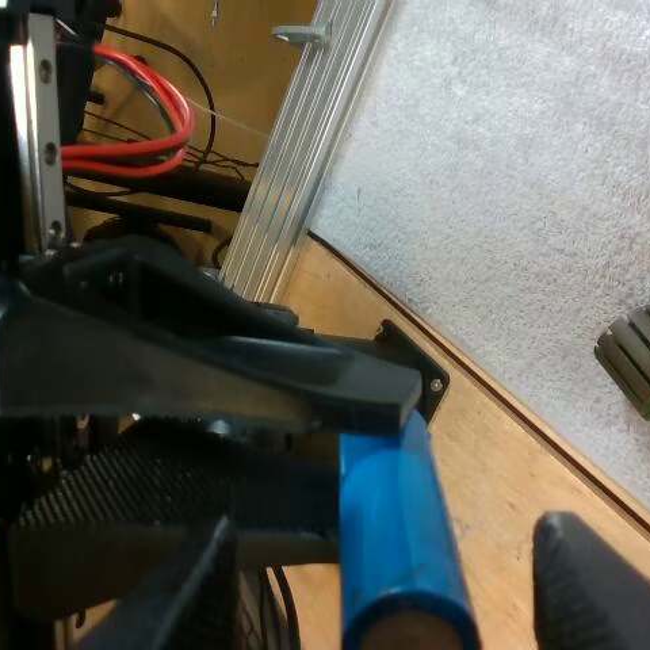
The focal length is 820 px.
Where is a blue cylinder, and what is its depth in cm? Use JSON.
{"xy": [404, 585], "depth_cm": 10.9}
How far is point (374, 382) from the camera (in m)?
0.155
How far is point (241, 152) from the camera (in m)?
1.882
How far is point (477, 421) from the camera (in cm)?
50.7
